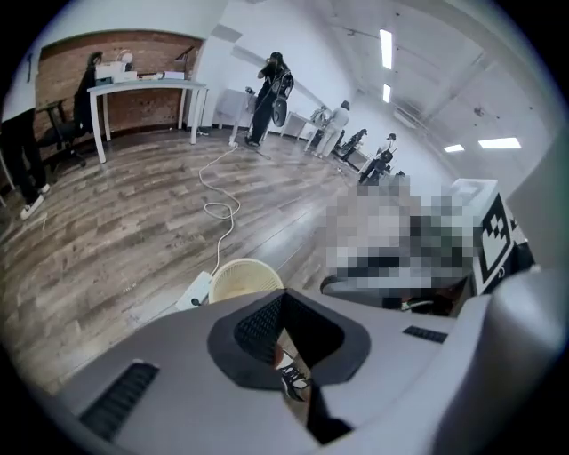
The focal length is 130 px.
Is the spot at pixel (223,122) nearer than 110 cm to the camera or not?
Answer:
No
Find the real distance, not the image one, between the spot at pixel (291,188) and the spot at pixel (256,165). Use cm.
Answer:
Approximately 56 cm
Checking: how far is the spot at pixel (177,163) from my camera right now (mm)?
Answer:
Approximately 1065 mm
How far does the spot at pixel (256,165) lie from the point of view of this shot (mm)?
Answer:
Approximately 1637 mm
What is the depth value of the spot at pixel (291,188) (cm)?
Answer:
Approximately 159 cm
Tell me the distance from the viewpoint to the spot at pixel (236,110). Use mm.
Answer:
Approximately 2019 mm
